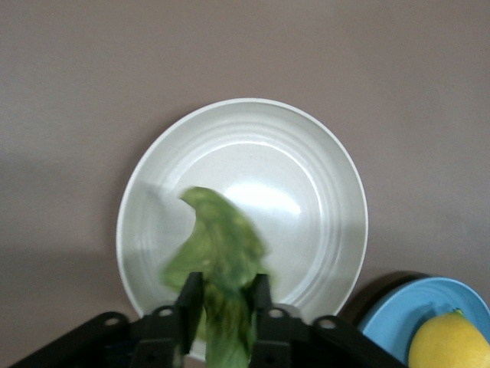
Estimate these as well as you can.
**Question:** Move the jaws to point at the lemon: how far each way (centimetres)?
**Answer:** 19.1 cm to the right and 8.5 cm down in the gripper frame.

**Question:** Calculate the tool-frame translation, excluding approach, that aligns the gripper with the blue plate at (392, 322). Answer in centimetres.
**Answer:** The in-plane displacement from the gripper axis to the blue plate at (392, 322) amounts to 15.2 cm to the right and 8.0 cm down.

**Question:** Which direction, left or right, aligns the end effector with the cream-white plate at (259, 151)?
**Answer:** Right.

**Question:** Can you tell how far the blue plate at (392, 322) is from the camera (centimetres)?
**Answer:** Its depth is about 28.7 cm.

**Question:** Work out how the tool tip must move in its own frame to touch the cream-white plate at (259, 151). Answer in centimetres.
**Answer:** In the end effector's frame, the offset from the fingertips to the cream-white plate at (259, 151) is 2.0 cm to the right, 8.4 cm up and 8.4 cm forward.

